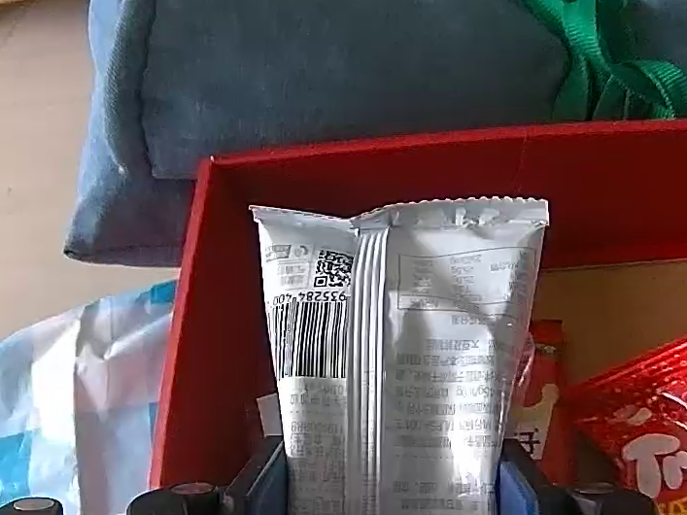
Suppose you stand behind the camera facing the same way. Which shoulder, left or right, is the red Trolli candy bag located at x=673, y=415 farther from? left
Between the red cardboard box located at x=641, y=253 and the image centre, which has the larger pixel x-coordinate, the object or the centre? the object
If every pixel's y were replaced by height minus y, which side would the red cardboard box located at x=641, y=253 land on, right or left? right
